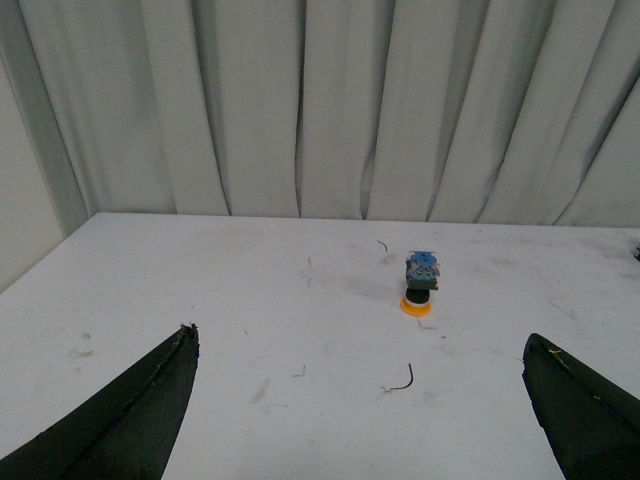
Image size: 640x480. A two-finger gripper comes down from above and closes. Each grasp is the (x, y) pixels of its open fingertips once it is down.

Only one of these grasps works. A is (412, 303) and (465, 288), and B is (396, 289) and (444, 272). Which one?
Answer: B

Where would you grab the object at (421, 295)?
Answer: [[395, 274], [447, 284]]

